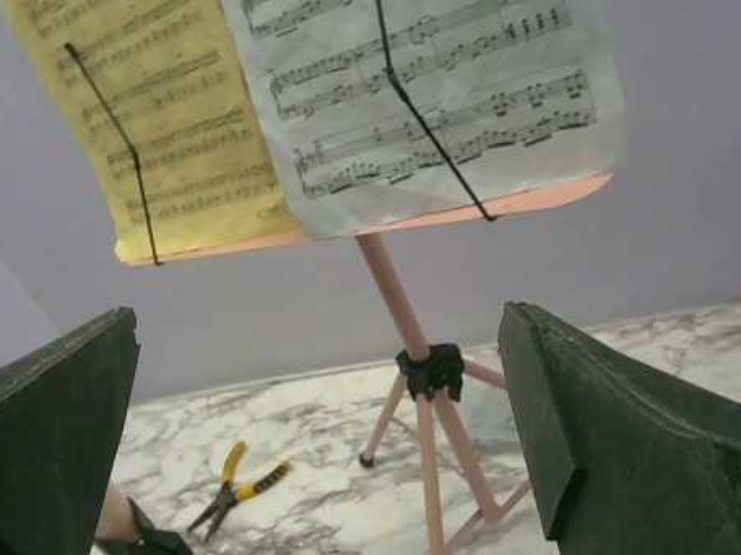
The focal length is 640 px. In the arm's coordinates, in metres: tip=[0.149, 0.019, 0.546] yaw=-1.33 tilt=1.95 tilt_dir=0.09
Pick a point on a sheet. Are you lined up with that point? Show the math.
Sheet: pixel (498, 38)
Going straight down, the gripper lands: below the picture
Error right in the picture ≈ 0.089 m
Error up in the picture ≈ 0.218 m
Picture right, in the arm's axes = (cos(yaw), sin(yaw)) = (cos(-1.33), sin(-1.33)) = (0.238, -0.971)
Picture up, in the arm's axes = (-sin(yaw), cos(yaw)) = (0.971, 0.238)
Move = error right × picture right + error up × picture up = 0.089 × (0.238, -0.971) + 0.218 × (0.971, 0.238) = (0.233, -0.035) m
New position = tip + move = (0.149, 0.019) + (0.233, -0.035) = (0.382, -0.016) m
Length of the move = √(0.233² + (-0.035)²) = 0.236 m
Lined up (within 0.02 m)? 0.236 ≥ 0.02, so no
